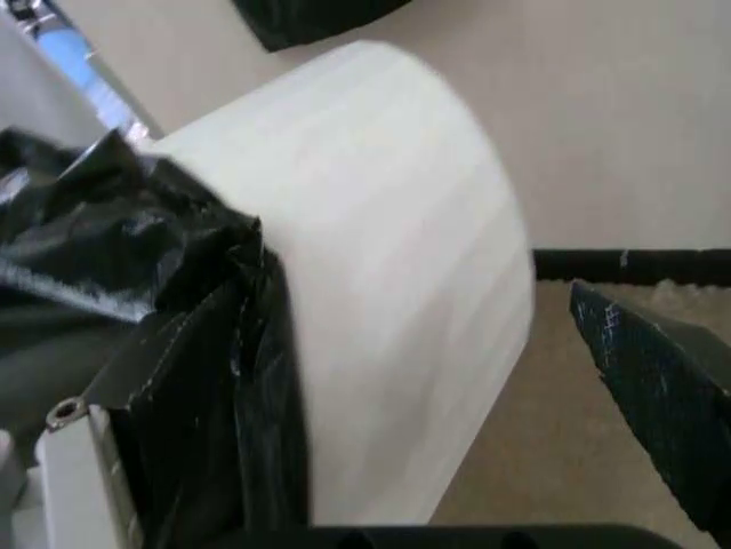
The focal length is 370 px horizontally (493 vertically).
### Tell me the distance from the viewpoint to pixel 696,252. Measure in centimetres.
Pixel 696,252 sits about 43.7 cm away.

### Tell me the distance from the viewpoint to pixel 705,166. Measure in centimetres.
Pixel 705,166 sits about 36.5 cm away.

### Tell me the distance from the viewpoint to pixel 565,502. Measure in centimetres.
Pixel 565,502 sits about 45.8 cm away.

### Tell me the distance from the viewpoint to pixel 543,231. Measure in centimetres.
Pixel 543,231 sits about 52.5 cm away.

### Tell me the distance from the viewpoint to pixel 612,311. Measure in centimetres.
Pixel 612,311 sits about 10.0 cm away.

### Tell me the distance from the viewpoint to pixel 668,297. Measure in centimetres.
Pixel 668,297 sits about 48.1 cm away.

